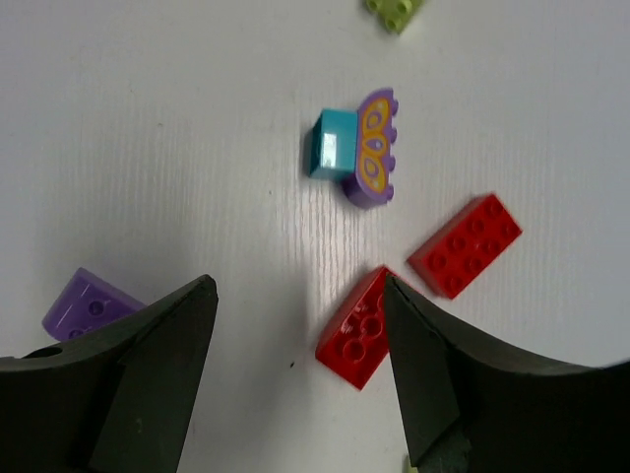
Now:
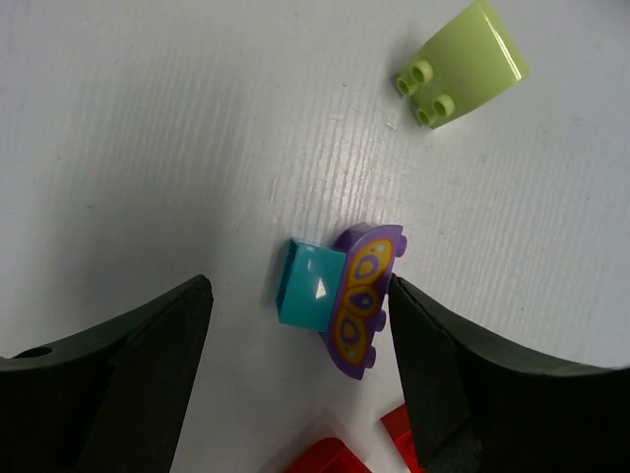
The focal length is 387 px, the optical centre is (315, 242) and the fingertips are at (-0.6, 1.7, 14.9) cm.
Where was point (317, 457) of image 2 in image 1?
[361, 286]
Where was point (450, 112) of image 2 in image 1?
[409, 10]
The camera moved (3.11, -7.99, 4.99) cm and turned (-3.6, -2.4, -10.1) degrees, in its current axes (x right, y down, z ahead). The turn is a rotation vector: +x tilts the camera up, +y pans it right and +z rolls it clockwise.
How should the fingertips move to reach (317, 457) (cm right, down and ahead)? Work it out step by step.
Same point in image 1: (361, 286)
Lens distortion: small
Corrected for the turn = (361, 286) rotated by (3.6, 2.4, 10.1) degrees = (371, 271)
Shift in y = 271 - 457 = -186 px
Pixels from centre = 271 - 242 = 29 px
Depth = (focal length × move down - pixels from centre × move ahead) / shift = (387 × (-7.99) - 29 × 4.99) / (-186) = (-3092.13 - 144.71) / (-186) = -3236.84 / (-186) = 17.4 cm
Right of the camera = (x - centre x) × depth / focal length = (317 - 315) × 17.4 / 387 = 0.1 cm
Down from the camera = (y - centre y) × depth / focal length = (457 - 242) × 17.4 / 387 = 9.7 cm
From the fingertips = (right, down, depth) - fingertips = (0.1, 9.7, 17.4) - (-0.6, 1.7, 14.9) = (0.7, 8.0, 2.5) cm
Between the fingers? no
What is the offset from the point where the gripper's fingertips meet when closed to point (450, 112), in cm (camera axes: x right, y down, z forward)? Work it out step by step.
Same point in image 1: (409, 10)
Lens distortion: small
Corrected for the turn = (409, 10) rotated by (3.6, 2.4, 10.1) degrees = (474, -5)
Shift in y = -5 - 112 = -117 px
Pixels from centre = -5 - 242 = -247 px
Depth = (focal length × move down - pixels from centre × move ahead) / shift = (387 × (-7.99) - (-247) × 4.99) / (-117) = (-3092.13 - (-1232.53)) / (-117) = -1859.6 / (-117) = 15.9 cm
Right of the camera = (x - centre x) × depth / focal length = (450 - 315) × 15.9 / 387 = 5.5 cm
Down from the camera = (y - centre y) × depth / focal length = (112 - 242) × 15.9 / 387 = -5.3 cm
From the fingertips = (right, down, depth) - fingertips = (5.5, -5.3, 15.9) - (-0.6, 1.7, 14.9) = (6.1, -7.0, 1.0) cm
Between the fingers? no
